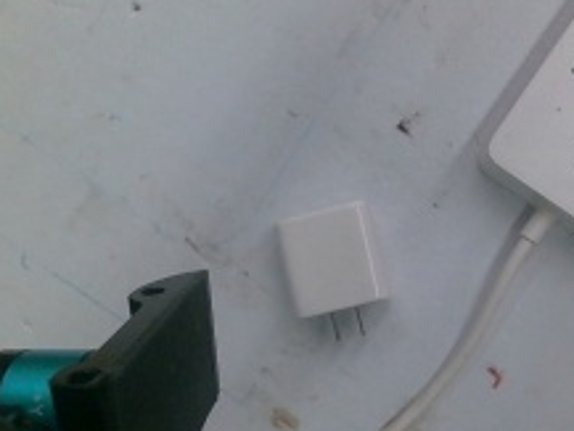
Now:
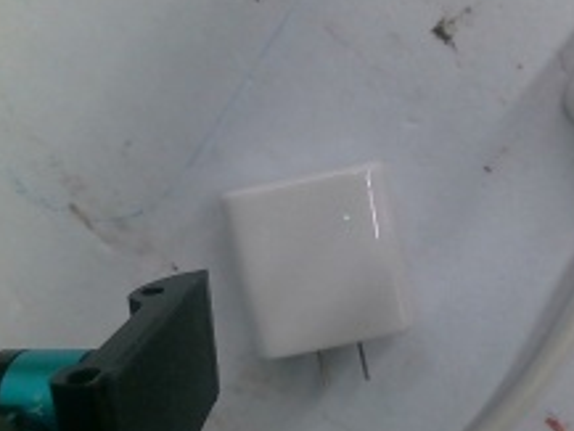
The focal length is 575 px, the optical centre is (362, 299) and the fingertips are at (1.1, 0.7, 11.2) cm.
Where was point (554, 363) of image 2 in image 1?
[486, 326]
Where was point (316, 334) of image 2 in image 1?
[329, 305]
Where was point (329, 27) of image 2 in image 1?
[336, 129]
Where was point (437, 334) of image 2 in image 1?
[410, 312]
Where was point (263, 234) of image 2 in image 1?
[298, 245]
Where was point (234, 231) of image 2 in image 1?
[282, 245]
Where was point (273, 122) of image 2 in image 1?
[305, 183]
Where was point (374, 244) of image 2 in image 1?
[363, 248]
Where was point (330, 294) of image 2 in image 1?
[337, 279]
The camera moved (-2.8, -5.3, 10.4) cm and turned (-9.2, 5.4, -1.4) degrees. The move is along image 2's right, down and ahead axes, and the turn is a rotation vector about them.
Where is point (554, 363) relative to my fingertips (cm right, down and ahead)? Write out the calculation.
Same point in image 1: (486, 326)
Lens distortion: small
Without the rotation = (486, 326) rotated by (9.2, -5.4, 1.4) degrees = (431, 236)
Shift in y = 236 - 363 = -127 px
Pixels from centre = 236 - 299 = -63 px
Depth = (focal length * move down - pixels from centre * move ahead) / shift = (575 * (-5.3) - (-63) * 10.4) / (-127) = (-3047.5 - (-655.2)) / (-127) = -2392.3 / (-127) = 18.8 cm
Right of the camera = (x - centre x) * depth / focal length = (554 - 362) * 18.8 / 575 = 6.3 cm
Down from the camera = (y - centre y) * depth / focal length = (363 - 299) * 18.8 / 575 = 2.1 cm
Offset = (right, down, depth) - fingertips = (6.3, 2.1, 18.8) - (1.1, 0.7, 11.2) = (5.2, 1.4, 7.6) cm
If I closed now, would that point be between the fingertips? no
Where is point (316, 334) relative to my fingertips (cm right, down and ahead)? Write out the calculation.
Same point in image 1: (329, 305)
Lens distortion: small
Without the rotation = (329, 305) rotated by (9.2, -5.4, 1.4) degrees = (274, 210)
Shift in y = 210 - 334 = -124 px
Pixels from centre = 210 - 299 = -89 px
Depth = (focal length * move down - pixels from centre * move ahead) / shift = (575 * (-5.3) - (-89) * 10.4) / (-124) = (-3047.5 - (-925.6)) / (-124) = -2121.9 / (-124) = 17.1 cm
Right of the camera = (x - centre x) * depth / focal length = (316 - 362) * 17.1 / 575 = -1.4 cm
Down from the camera = (y - centre y) * depth / focal length = (334 - 299) * 17.1 / 575 = 1.0 cm
Offset = (right, down, depth) - fingertips = (-1.4, 1.0, 17.1) - (1.1, 0.7, 11.2) = (-2.5, 0.3, 5.9) cm
If I closed now, would that point be between the fingertips? no
